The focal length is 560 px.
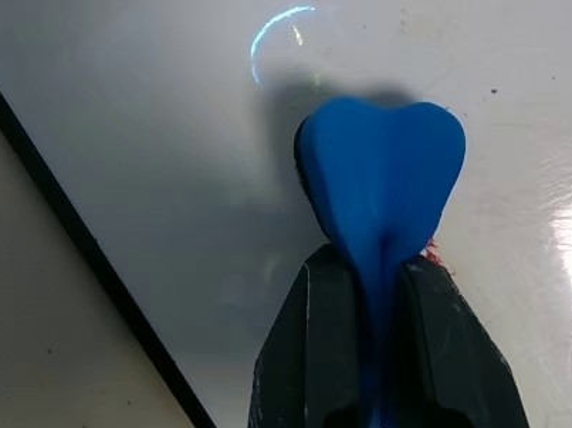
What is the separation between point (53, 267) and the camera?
127 mm

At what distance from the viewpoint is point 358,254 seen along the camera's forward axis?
107 mm

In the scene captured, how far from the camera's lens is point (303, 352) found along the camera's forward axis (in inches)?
3.36

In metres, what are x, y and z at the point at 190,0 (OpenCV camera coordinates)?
(-0.021, -0.046, 0.124)

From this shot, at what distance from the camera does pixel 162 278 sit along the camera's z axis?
133 millimetres

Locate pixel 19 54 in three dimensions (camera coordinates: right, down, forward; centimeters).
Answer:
(-5.9, -3.6, 12.9)

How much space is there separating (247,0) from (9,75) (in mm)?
56

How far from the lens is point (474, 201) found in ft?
0.406

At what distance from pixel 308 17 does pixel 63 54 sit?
0.183ft

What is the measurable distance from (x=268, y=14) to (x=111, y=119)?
0.043 m

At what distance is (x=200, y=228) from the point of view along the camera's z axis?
5.20 inches

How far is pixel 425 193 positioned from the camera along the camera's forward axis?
4.30 inches

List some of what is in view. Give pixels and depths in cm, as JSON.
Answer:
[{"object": "eraser", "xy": [378, 177], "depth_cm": 11.1}]

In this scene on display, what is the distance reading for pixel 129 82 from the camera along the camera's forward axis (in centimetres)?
12.9

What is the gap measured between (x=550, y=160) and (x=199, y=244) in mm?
82
